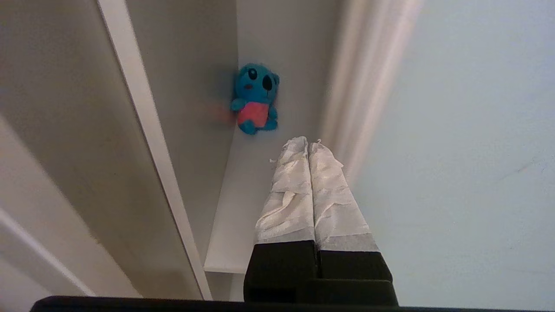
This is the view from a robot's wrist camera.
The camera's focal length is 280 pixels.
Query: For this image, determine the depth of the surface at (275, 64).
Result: 76.6 cm
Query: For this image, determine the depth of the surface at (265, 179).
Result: 64.7 cm
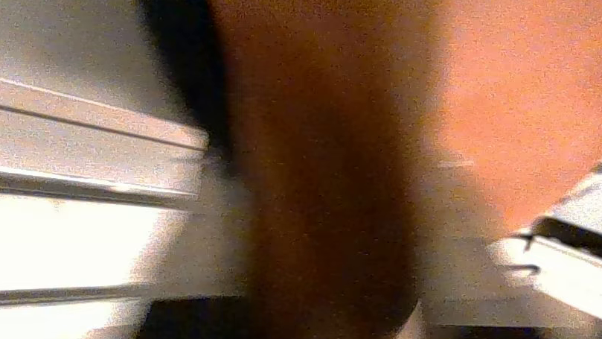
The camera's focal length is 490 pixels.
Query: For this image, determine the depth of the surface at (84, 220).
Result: 18.5 cm
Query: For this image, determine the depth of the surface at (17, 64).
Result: 14.7 cm
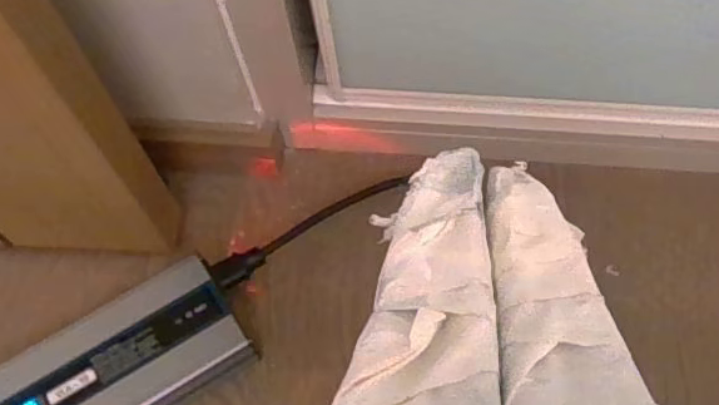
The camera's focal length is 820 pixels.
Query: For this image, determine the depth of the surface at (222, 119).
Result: 75.8 cm
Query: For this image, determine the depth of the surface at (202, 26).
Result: 63.8 cm
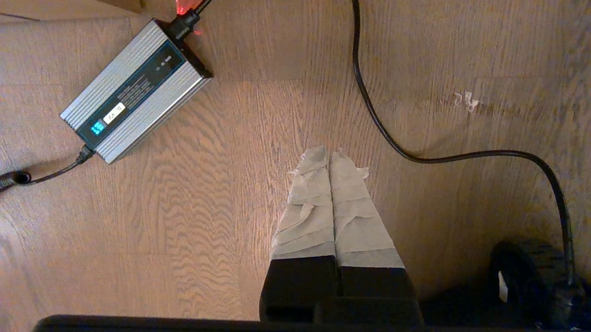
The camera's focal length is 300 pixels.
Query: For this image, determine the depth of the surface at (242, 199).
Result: 54.3 cm
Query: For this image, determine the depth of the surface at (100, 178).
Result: 54.4 cm
